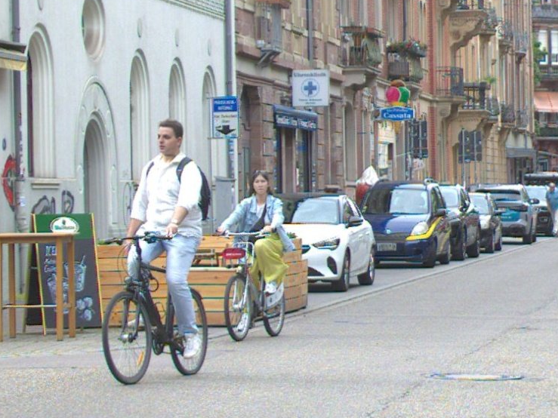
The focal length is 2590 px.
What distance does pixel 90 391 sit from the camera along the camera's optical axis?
19130mm

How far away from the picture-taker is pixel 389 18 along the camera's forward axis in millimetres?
69800

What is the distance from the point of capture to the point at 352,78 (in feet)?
203

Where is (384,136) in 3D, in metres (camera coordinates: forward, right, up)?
(68.12, 2.77, 1.90)

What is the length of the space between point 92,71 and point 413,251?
41.8 feet

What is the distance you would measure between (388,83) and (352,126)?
4.68 m

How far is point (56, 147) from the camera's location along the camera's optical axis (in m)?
36.7

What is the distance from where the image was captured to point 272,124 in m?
52.4

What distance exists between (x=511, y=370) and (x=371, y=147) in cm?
4505

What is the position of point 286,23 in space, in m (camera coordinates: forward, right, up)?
(52.99, 0.15, 3.78)

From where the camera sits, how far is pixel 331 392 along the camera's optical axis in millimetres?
19317

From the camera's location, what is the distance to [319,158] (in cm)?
5751

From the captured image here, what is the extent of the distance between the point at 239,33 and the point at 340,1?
11921 mm

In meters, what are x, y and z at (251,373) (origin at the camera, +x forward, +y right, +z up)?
(20.99, -0.22, -1.33)

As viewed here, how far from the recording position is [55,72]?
36.7 metres

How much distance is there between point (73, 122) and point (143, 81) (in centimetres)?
419

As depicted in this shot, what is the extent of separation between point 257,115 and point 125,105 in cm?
691

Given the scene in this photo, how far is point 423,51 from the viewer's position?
76.4m
